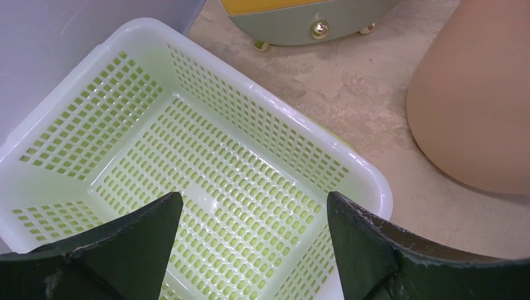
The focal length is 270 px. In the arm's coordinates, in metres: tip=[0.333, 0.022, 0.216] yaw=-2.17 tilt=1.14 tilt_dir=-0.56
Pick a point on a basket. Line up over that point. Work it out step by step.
Basket: at (262, 100)
Going straight down, the gripper lands at: (276, 217)
Error right in the image ≈ -0.006 m
Error up in the image ≈ 0.107 m
Image right, in the arm's axes = (cos(yaw), sin(yaw)) = (cos(-2.17), sin(-2.17)) = (-0.564, -0.826)
Image up, in the arm's axes = (-sin(yaw), cos(yaw)) = (0.826, -0.564)
Move = error right * image right + error up * image up = -0.006 * (-0.564, -0.826) + 0.107 * (0.826, -0.564) = (0.092, -0.055) m
Target = tip + move = (0.333, 0.022) + (0.092, -0.055) = (0.425, -0.033) m
Distance to move = sqrt(0.092^2 + (-0.055)^2) = 0.107 m
Lined up before the move (within 0.02 m)? 0.107 >= 0.02, so no
